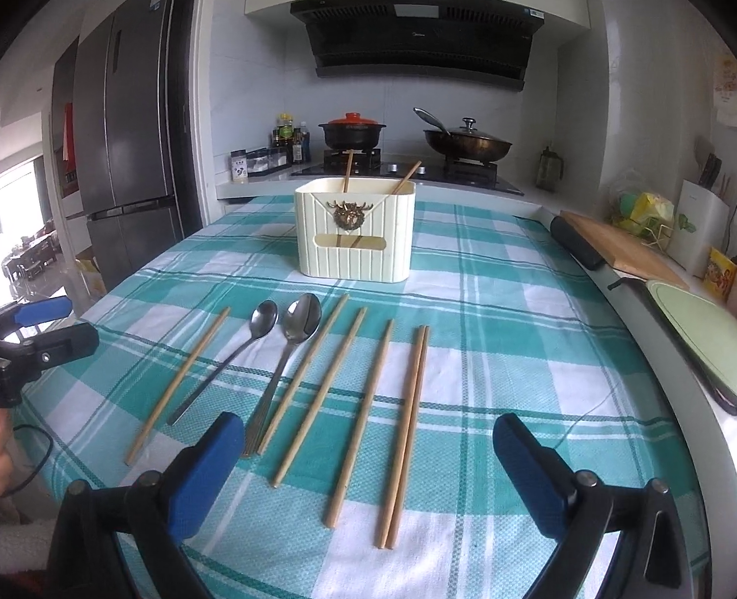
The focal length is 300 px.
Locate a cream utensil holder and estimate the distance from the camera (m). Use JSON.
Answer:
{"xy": [355, 231], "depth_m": 0.384}

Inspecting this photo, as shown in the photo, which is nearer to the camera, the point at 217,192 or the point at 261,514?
the point at 261,514

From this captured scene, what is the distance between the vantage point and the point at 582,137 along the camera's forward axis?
2.527 ft

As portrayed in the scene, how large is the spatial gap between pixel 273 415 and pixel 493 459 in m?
0.18

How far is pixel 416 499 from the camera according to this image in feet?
0.55

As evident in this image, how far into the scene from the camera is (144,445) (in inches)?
7.14

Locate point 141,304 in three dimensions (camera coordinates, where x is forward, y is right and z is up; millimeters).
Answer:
(372, -353, 0)

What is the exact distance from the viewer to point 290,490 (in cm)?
17.1

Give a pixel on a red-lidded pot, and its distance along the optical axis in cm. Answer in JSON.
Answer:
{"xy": [353, 130], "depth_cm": 94.7}

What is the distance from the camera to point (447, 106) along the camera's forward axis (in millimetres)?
1103

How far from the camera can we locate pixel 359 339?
0.32m

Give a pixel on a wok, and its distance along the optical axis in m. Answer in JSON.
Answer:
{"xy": [466, 142], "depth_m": 0.843}

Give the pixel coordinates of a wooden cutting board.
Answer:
(623, 250)

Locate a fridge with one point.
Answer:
(122,147)

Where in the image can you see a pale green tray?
(706, 329)

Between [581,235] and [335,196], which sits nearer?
[335,196]

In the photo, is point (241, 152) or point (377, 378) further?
point (241, 152)

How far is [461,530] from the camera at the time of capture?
0.14 meters

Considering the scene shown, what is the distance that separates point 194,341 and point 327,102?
4.307 feet

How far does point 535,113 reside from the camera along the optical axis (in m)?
1.00

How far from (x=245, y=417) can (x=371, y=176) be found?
0.81 m

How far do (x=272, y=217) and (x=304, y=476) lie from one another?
64.8 centimetres

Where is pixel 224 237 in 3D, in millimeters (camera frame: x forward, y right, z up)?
(595, -312, 139)
